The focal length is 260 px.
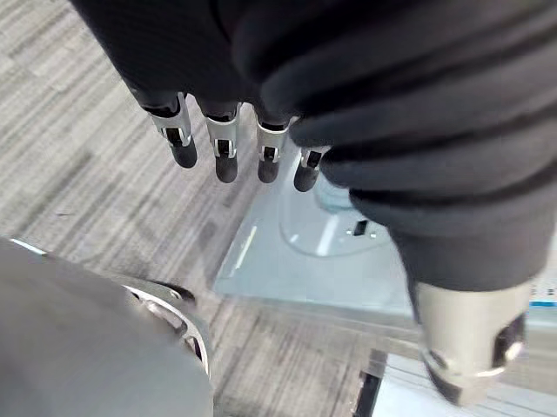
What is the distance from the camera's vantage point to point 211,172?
2.043 ft

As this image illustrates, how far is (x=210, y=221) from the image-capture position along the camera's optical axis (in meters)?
0.600

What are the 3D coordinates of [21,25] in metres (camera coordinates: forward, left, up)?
(0.513, 0.538, 0.387)

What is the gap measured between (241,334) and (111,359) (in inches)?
19.35

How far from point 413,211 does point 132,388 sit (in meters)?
0.156

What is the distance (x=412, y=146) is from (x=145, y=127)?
0.646 m

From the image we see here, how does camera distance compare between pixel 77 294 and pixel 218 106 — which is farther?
pixel 77 294

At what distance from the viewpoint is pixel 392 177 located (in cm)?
6.4

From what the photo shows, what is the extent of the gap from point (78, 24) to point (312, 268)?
71.4cm

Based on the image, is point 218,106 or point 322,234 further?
point 322,234

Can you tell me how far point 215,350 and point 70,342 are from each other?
499mm

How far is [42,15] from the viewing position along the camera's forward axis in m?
0.531

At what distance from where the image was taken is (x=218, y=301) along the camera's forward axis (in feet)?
1.895

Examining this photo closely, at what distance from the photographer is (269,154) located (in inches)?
6.61

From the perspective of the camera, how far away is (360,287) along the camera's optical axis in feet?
0.824

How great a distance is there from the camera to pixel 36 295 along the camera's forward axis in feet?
0.421

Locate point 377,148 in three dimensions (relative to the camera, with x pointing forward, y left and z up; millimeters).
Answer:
(64, -22, 16)

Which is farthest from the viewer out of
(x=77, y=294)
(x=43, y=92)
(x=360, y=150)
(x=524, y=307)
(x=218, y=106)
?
(x=43, y=92)

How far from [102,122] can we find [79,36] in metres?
0.195

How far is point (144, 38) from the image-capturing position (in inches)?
2.52

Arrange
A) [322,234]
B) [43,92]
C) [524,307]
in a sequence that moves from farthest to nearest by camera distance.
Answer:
[43,92] > [322,234] > [524,307]

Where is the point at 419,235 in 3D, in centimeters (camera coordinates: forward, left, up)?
(7.5, -3.8, -0.6)
